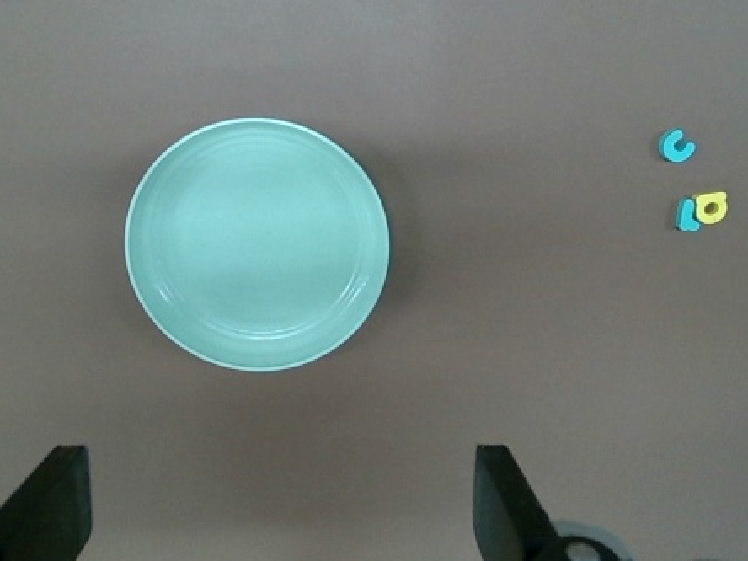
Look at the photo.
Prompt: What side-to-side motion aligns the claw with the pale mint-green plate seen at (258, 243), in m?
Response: 0.042 to the left

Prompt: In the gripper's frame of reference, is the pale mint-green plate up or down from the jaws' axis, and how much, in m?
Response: 0.008 up

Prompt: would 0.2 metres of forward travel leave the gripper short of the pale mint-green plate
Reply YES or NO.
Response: YES

